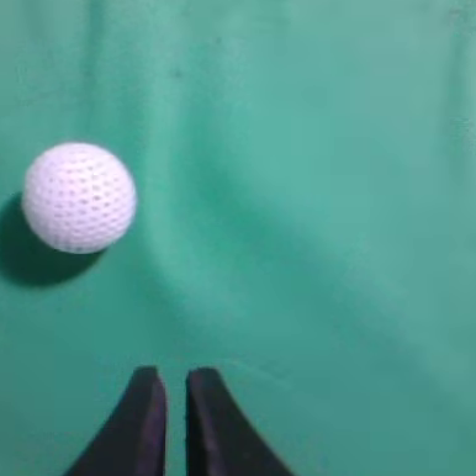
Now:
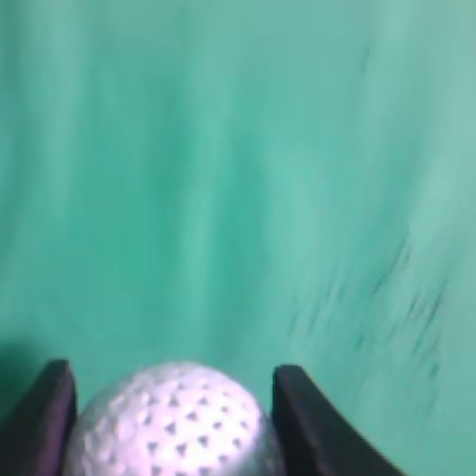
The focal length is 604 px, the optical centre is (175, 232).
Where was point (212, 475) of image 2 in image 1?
out of view
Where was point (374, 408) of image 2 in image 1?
[259, 49]
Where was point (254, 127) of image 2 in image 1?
out of view
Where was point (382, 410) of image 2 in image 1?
[267, 49]
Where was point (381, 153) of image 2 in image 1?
out of view
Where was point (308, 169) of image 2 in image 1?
out of view
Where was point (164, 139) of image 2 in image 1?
out of view
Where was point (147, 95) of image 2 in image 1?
out of view
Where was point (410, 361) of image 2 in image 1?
out of view
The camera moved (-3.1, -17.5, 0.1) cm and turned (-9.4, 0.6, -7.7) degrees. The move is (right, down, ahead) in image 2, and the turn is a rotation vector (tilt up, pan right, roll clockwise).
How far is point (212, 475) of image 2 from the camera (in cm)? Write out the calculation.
Match in image 1: out of view, so can't triangulate
Estimated depth ≈ 9.6 cm
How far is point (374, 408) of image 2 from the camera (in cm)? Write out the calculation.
Match in image 1: (259, 49)
Lens distortion: small
Without the rotation = (259, 49) rotated by (9.4, -0.6, 7.7) degrees = (290, -51)
Shift in y = -51 - 408 = -459 px
Pixels from centre = -51 - 232 = -283 px
Depth = (focal length · move down - pixels from centre · move ahead) / shift = (604 · (-17.5) - (-283) · 0.1) / (-459) = (-10570 - (-28.3)) / (-459) = -10541.7 / (-459) = 23.0 cm
